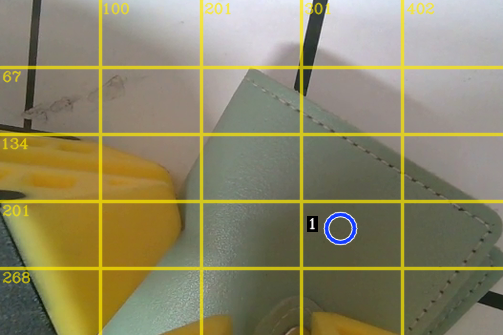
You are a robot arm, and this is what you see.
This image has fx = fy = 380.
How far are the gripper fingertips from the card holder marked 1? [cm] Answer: approx. 3.1 centimeters
